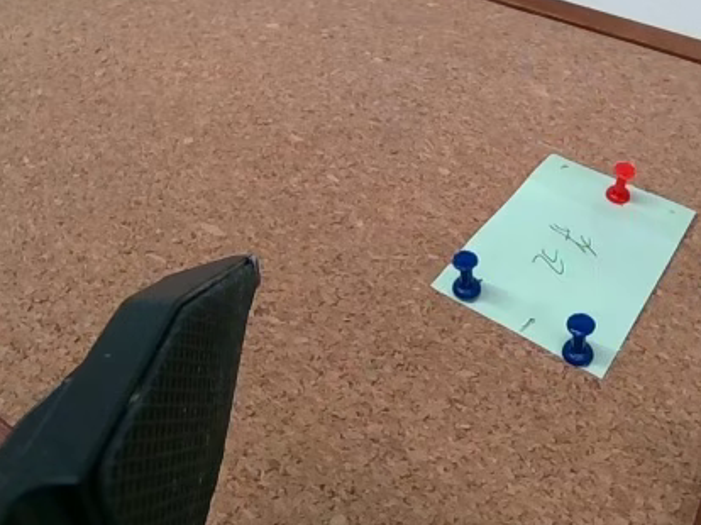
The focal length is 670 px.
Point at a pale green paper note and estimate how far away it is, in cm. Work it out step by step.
Pixel: (564, 253)
Endpoints: (496, 213), (649, 297)
Apparent size = sqrt((649 - 496)**2 + (297 - 213)**2) = 175 px
Real size ~ 4.9 cm
Depth = focal length * real size / apparent size = 670 * 4.9 / 175 = 18.8 cm
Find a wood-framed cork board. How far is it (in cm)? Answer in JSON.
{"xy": [146, 92], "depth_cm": 24.1}
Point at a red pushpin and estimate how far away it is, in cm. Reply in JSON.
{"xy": [623, 171], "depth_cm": 20.1}
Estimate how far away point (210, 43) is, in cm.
26.9
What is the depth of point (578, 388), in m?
0.157
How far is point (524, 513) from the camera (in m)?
0.134
